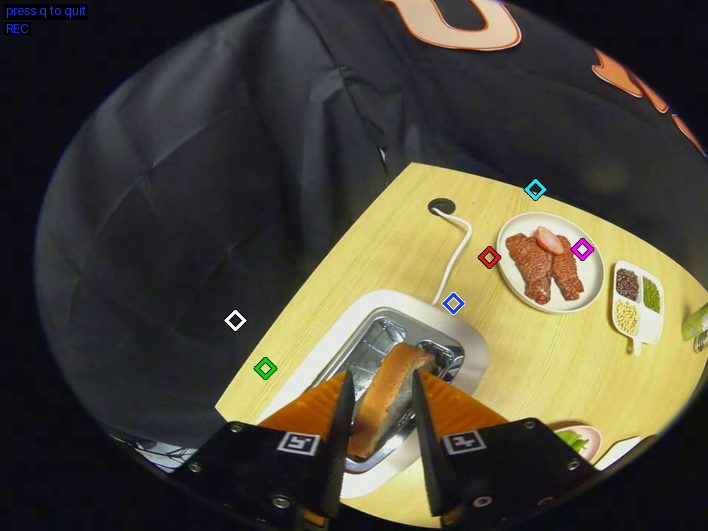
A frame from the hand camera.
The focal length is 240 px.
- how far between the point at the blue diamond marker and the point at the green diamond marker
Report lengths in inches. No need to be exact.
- roughly 13 inches
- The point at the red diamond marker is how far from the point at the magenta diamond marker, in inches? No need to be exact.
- roughly 8 inches
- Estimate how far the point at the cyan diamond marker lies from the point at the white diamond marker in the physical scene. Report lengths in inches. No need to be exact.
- roughly 41 inches
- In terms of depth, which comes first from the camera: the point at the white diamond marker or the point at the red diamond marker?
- the point at the red diamond marker
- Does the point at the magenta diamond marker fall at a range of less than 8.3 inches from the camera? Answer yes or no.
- no
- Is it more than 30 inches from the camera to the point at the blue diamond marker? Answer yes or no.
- no
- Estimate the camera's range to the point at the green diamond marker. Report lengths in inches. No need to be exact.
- roughly 14 inches
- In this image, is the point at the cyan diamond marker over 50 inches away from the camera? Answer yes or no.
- no
